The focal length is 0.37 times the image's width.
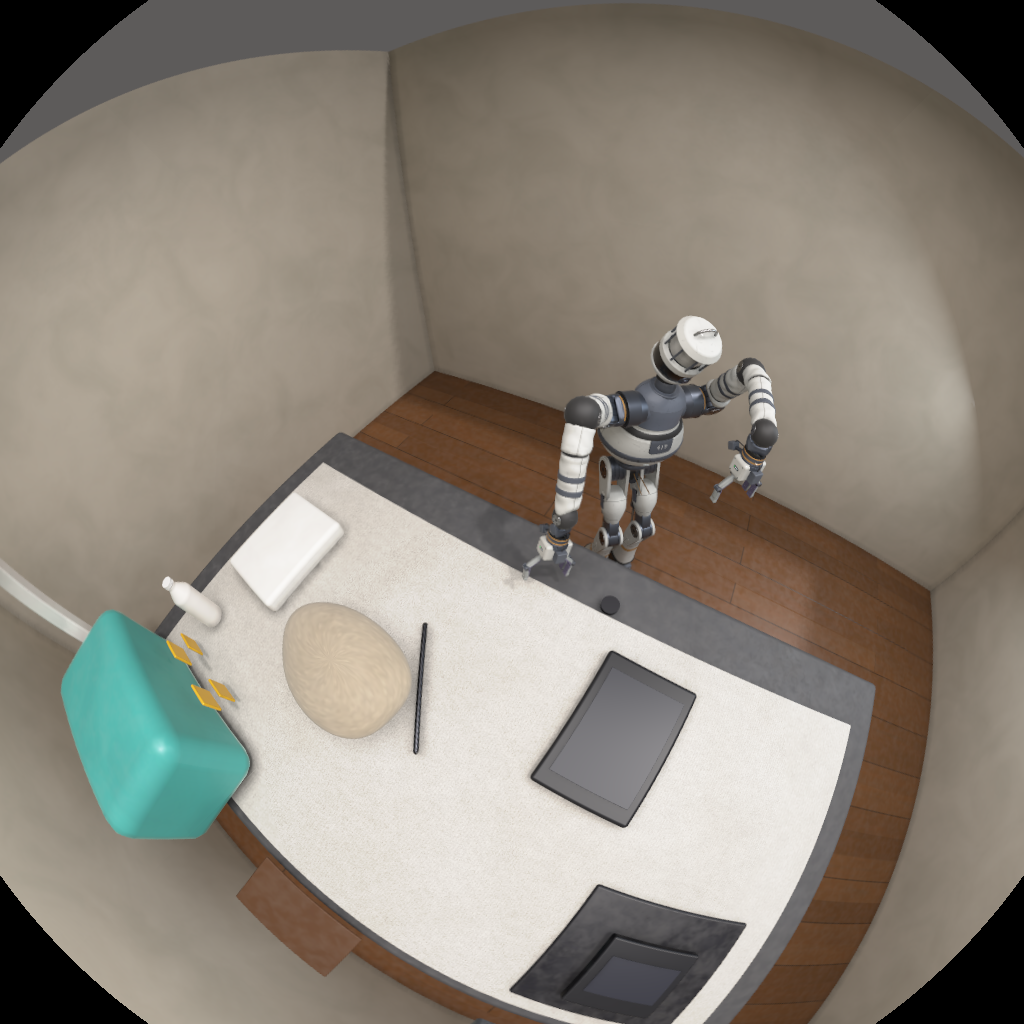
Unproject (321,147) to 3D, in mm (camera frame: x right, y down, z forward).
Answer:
(-1097, -2100, 1246)

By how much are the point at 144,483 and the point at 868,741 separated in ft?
14.06

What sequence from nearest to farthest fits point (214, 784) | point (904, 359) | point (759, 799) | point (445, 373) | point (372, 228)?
point (214, 784) → point (759, 799) → point (904, 359) → point (372, 228) → point (445, 373)

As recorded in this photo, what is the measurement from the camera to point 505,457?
8.258 ft

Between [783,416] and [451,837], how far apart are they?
98.46 inches

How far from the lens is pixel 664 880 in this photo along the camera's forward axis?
59.4 cm

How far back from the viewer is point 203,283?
120.8 cm

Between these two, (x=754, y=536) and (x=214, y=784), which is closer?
(x=214, y=784)

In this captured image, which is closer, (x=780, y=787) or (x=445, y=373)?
(x=780, y=787)

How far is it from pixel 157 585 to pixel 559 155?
3.38 m

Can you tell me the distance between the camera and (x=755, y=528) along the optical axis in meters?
2.10

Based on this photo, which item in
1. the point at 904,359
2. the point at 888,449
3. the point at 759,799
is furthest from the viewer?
the point at 888,449

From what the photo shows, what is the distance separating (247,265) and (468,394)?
195.6 cm

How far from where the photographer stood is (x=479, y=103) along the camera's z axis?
1.24m

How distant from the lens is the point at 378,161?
1.60 meters

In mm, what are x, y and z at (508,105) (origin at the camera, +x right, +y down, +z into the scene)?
(-19, -2218, 1203)

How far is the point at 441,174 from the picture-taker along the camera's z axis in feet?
5.66

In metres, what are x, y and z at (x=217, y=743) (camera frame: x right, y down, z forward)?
(-0.809, 0.636, 0.676)

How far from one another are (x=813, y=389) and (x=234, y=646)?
2.94 meters

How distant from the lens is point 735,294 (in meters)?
1.49

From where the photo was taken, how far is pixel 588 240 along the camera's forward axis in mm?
1710

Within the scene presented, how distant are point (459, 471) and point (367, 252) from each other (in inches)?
65.69
